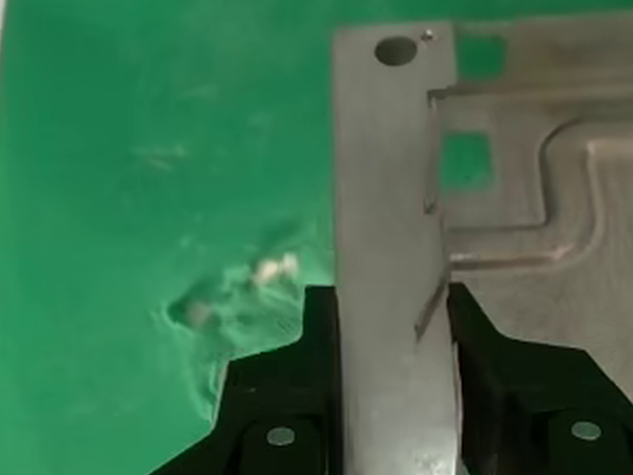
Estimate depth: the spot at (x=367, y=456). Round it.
Approximately 0.14 meters.
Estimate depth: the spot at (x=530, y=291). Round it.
Approximately 0.18 meters.
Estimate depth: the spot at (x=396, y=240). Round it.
Approximately 0.16 meters.
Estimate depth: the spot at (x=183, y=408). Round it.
Approximately 0.24 meters.
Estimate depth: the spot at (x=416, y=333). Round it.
Approximately 0.15 meters.
